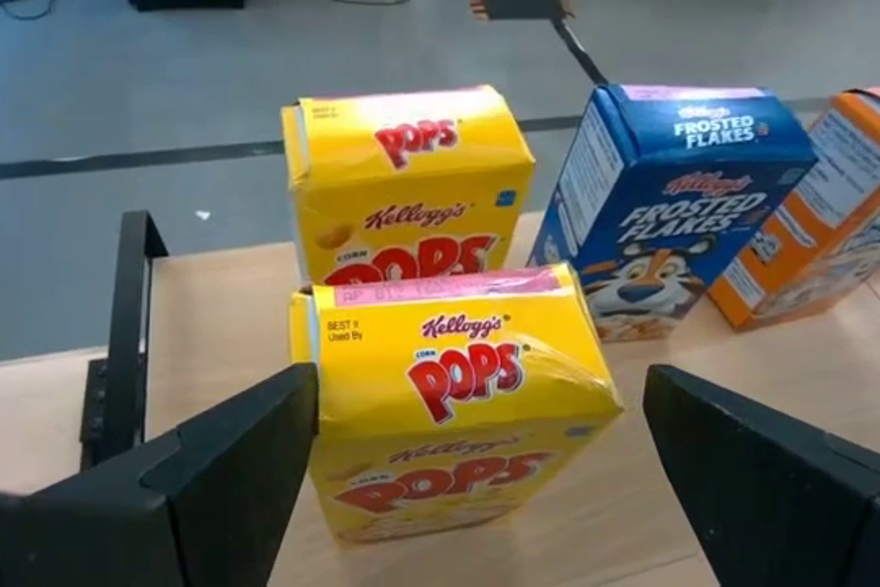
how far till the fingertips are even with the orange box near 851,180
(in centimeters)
The orange box near 851,180 is 11.4 centimeters ahead.
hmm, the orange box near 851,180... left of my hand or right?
I'm going with right.
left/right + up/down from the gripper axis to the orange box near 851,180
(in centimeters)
Go 15.2 centimeters to the right and 2.9 centimeters up.
